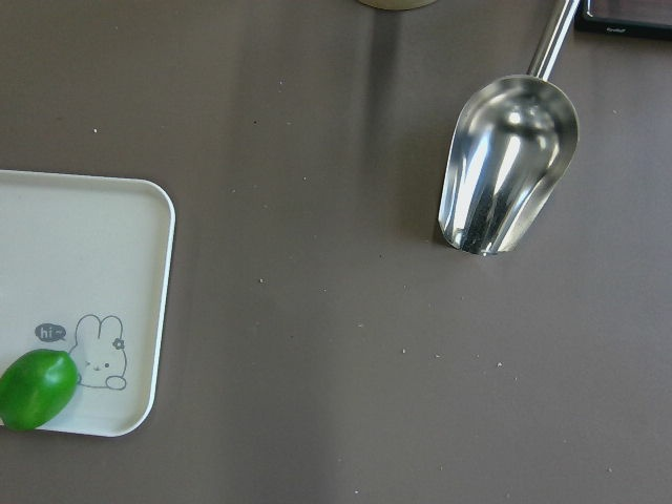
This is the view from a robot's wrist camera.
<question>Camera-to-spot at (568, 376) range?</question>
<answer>Around 0.407 m.</answer>
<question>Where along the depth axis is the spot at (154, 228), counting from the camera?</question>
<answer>Around 0.436 m.</answer>
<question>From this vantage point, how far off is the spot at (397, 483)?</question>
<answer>Around 0.403 m.</answer>
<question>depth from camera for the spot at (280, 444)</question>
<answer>Around 0.411 m.</answer>
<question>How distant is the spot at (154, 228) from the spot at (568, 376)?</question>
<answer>Around 0.380 m.</answer>
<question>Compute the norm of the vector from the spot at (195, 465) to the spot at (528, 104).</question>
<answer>Around 0.411 m.</answer>
